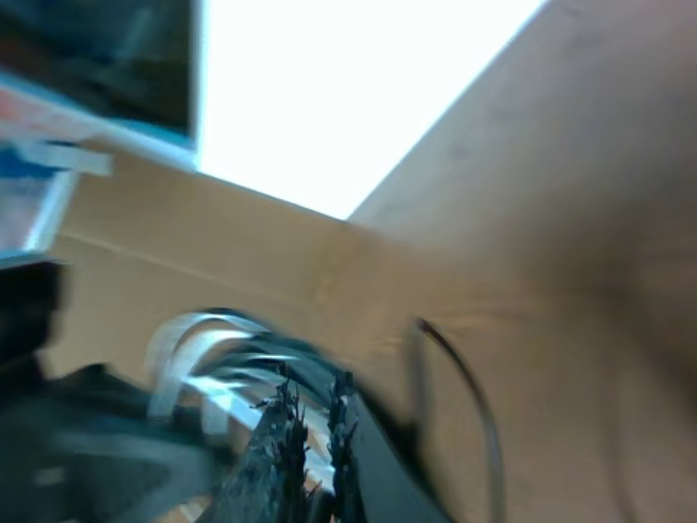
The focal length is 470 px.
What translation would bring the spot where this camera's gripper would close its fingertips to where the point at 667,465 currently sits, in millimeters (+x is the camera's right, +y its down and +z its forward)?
(158, 61, 140)

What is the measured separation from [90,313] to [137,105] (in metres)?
0.46

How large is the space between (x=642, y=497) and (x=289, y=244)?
0.86 meters

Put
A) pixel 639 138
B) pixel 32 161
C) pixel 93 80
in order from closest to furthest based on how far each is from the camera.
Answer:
pixel 639 138, pixel 32 161, pixel 93 80

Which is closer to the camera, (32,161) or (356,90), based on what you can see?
(356,90)

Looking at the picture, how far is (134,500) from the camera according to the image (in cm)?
16.5

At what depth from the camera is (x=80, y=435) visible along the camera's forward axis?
0.531 feet

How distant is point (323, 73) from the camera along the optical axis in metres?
0.66

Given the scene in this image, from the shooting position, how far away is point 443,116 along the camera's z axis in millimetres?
672

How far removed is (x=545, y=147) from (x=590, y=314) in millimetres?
167

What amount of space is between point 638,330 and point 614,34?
9.37 inches

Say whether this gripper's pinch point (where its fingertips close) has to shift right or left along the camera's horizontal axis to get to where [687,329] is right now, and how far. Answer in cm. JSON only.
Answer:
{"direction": "right", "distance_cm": 17.5}

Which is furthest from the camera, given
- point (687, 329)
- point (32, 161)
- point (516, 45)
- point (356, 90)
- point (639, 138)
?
point (32, 161)

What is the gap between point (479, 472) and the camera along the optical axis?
1.170 feet

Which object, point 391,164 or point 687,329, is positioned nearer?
point 687,329

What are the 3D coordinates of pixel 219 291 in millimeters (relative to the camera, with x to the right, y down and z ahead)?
(-270, 62, 965)

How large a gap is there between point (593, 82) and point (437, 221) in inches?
9.17

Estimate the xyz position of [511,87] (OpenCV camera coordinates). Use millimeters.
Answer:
(168, -181, 506)

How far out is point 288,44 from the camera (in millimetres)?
623

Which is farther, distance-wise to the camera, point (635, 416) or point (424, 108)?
point (424, 108)

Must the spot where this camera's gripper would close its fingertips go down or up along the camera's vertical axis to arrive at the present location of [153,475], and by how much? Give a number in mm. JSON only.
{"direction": "down", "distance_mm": 43}

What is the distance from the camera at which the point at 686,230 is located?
26.6 centimetres

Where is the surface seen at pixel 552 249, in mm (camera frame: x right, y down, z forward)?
(149, -9, 363)

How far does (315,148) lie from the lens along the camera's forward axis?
33.24 inches

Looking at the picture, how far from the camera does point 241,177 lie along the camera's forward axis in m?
1.01

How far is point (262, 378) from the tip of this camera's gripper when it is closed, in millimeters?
63

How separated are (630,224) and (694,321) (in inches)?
2.99
